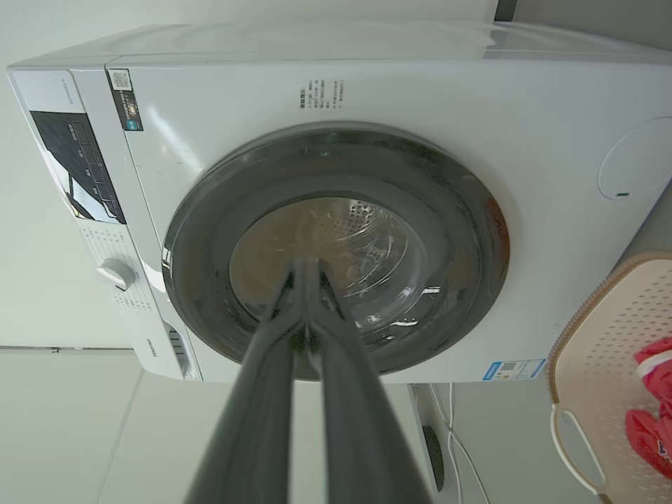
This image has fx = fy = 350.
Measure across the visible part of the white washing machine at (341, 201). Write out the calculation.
Actual span ≈ 79.9 cm
Edge pixels: (64, 201), (654, 201)
Span in the image = 654 − 64 = 590 px
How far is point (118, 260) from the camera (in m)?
0.523
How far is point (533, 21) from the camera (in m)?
0.727
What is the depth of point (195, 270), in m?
0.480
